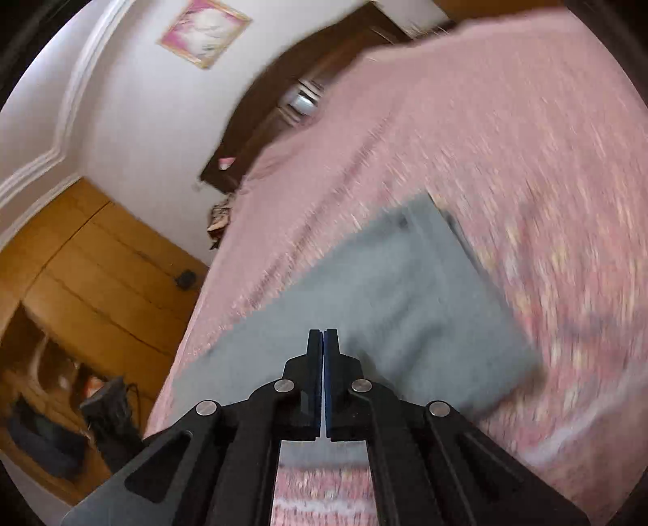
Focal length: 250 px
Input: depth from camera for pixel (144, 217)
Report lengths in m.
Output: 2.216 m
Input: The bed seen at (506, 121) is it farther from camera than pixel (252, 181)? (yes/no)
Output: no
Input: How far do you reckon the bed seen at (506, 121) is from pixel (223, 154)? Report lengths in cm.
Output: 226.1 cm
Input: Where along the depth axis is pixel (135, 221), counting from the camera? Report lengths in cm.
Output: 207.5 cm
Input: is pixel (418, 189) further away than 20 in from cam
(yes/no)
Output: no
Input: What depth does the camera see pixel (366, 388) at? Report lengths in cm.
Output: 7.7 cm
